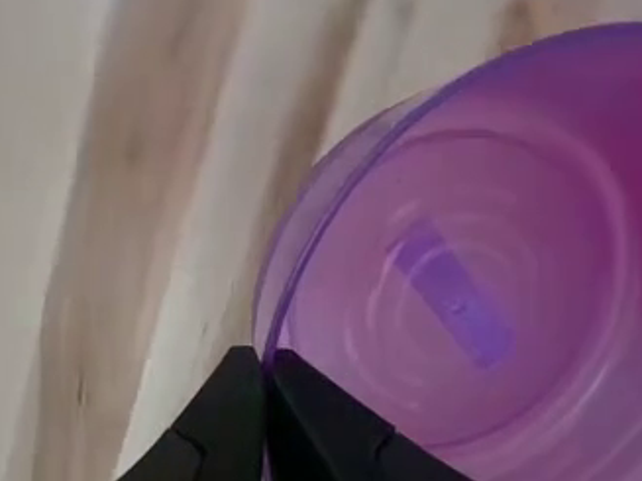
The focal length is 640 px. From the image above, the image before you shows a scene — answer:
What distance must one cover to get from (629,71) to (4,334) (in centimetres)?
20.6

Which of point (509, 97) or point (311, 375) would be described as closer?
point (311, 375)

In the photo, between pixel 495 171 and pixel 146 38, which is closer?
pixel 495 171

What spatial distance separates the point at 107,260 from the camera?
0.228 meters

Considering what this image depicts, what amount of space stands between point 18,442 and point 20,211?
0.311ft

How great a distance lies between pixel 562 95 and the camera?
133 mm

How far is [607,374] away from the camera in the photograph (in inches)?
6.19

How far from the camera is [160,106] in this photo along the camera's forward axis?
0.222 m

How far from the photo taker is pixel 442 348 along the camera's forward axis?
151 mm

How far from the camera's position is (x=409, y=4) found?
0.248 metres

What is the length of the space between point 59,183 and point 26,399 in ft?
0.284

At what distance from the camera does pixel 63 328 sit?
22.8 centimetres

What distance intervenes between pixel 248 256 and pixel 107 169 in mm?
64

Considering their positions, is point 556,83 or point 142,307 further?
point 142,307

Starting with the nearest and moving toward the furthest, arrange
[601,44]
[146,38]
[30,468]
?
[601,44]
[146,38]
[30,468]

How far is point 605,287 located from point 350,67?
129mm

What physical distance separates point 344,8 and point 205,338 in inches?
5.31

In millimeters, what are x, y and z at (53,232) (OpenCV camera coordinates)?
(-96, -3, 218)

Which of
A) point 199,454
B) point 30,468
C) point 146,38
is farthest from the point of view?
point 30,468

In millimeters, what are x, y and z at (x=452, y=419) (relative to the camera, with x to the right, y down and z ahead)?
(30, 42, 153)

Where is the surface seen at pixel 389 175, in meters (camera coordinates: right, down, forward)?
(0.013, -0.013, 0.138)

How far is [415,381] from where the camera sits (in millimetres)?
149

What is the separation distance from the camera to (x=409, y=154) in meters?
0.137
